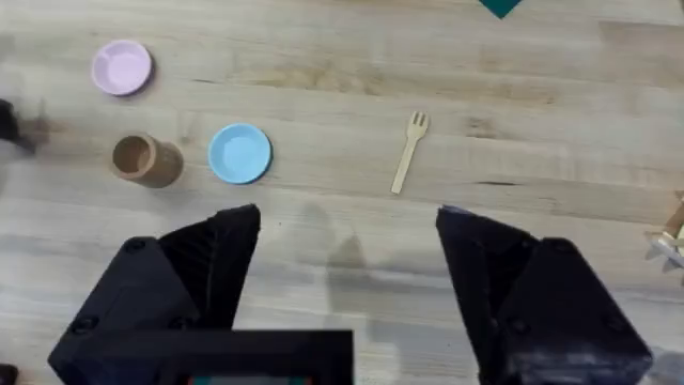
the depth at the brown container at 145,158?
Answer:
The camera is 480 mm from the brown container at 145,158.
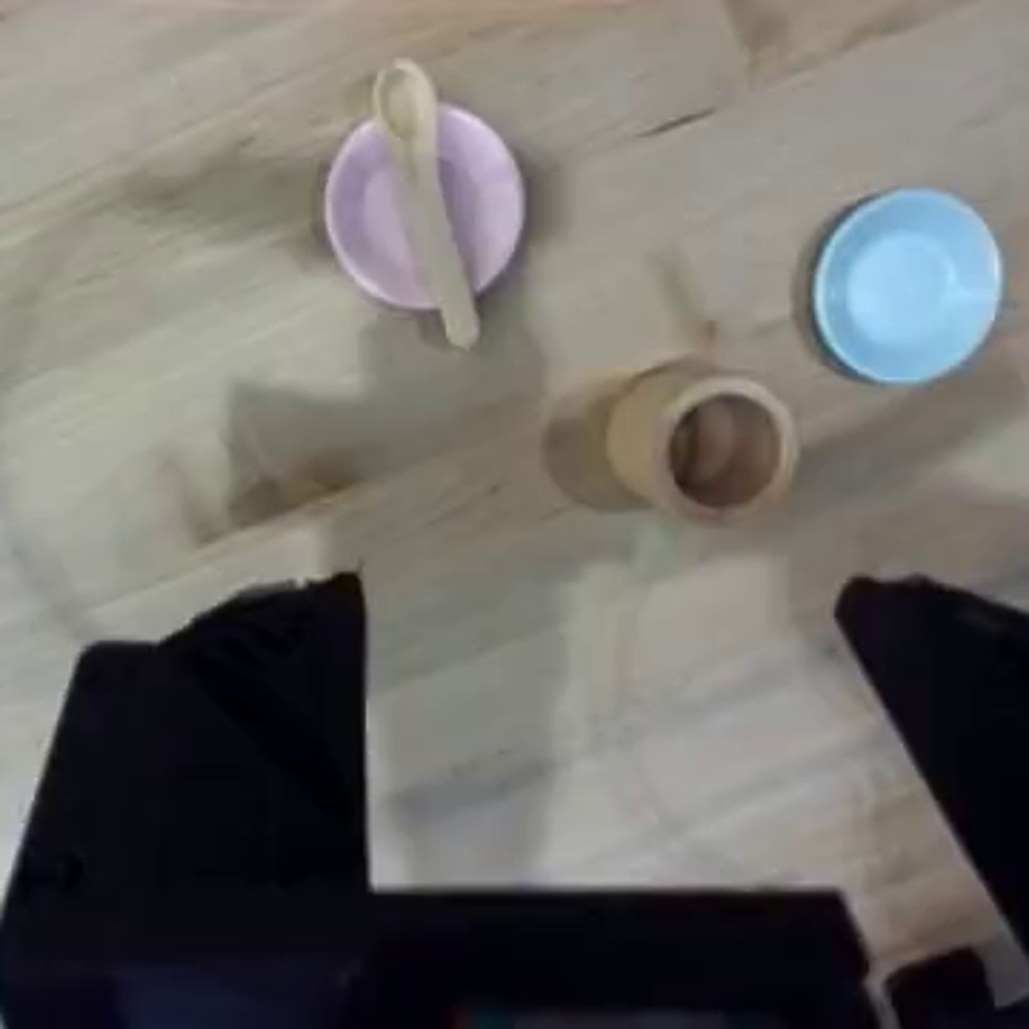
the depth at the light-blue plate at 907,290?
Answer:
The camera is 436 mm from the light-blue plate at 907,290.
